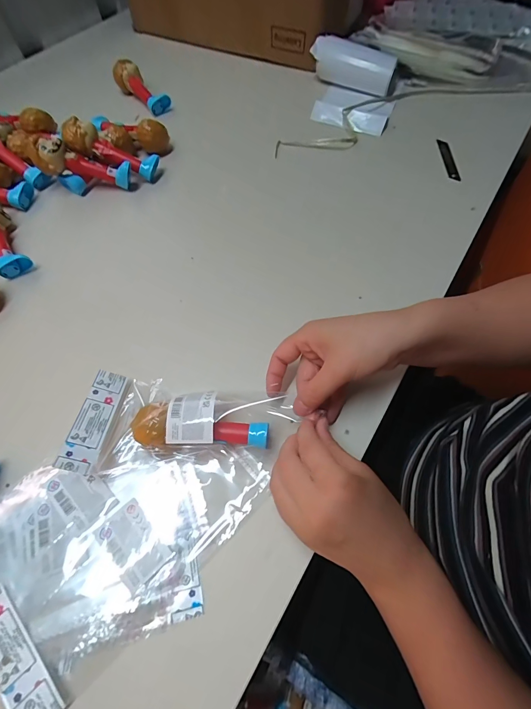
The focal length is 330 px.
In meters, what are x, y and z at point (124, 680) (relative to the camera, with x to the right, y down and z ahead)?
(-0.105, 0.242, 0.242)

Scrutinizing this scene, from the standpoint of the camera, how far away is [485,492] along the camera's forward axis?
29.7 cm

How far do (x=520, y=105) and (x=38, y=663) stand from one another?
1.054 metres

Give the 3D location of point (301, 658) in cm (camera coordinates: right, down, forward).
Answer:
(5.6, 46.6, 50.0)

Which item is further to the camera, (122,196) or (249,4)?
(249,4)

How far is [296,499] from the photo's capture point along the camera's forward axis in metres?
0.240

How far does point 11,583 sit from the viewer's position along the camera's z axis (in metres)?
0.260

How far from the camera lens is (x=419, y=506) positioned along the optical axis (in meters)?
0.351

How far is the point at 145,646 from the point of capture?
25.0cm

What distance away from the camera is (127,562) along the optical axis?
0.266 metres

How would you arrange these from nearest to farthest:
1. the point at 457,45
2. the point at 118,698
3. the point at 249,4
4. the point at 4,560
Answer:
the point at 118,698 < the point at 4,560 < the point at 249,4 < the point at 457,45

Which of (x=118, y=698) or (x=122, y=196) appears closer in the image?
(x=118, y=698)

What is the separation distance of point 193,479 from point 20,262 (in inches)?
13.50

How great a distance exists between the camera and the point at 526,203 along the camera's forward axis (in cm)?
76.5

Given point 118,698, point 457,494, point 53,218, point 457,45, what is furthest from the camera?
point 457,45

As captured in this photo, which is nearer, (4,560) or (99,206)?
(4,560)

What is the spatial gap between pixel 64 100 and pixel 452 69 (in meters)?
0.801

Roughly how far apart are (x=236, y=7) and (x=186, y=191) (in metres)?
0.377

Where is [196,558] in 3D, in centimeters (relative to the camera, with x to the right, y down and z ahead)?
(-5.9, 17.3, 27.6)

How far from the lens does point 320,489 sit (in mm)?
225

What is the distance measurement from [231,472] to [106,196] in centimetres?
42.8

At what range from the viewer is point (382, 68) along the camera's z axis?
58.5 centimetres

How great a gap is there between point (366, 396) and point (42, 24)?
950 mm
